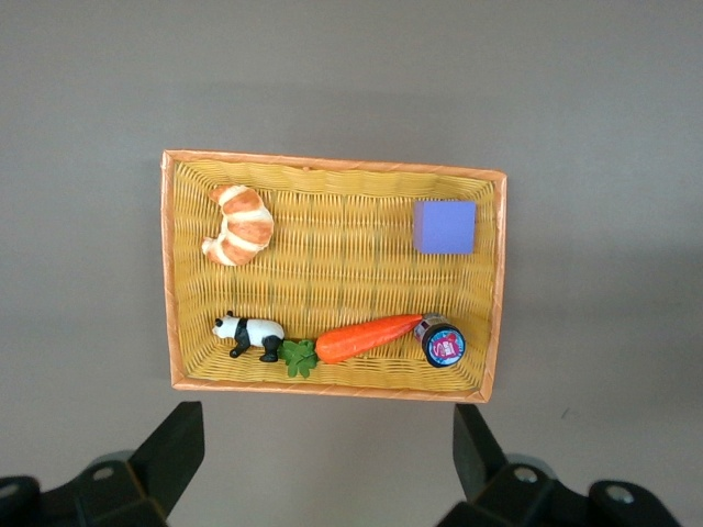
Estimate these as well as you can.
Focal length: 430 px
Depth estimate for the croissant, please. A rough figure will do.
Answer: 497 mm
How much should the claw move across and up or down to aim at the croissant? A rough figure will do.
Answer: left by 116 mm and up by 86 mm
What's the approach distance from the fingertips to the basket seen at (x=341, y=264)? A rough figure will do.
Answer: 397 mm
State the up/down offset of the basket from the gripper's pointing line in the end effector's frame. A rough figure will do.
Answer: up by 33 mm
